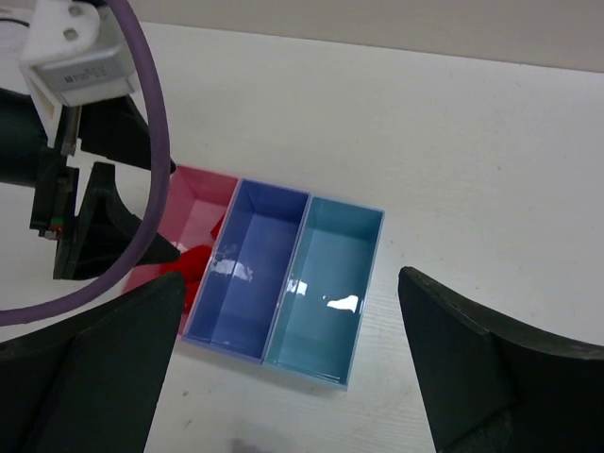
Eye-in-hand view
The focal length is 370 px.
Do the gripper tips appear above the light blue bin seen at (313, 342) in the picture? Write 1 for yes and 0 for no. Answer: 1
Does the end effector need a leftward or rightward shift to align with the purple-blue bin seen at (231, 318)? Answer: left
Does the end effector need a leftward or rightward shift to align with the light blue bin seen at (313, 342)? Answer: right
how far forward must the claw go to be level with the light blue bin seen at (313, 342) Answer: 0.076 metres
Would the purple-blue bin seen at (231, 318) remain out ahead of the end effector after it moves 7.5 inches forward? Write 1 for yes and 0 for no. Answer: 0
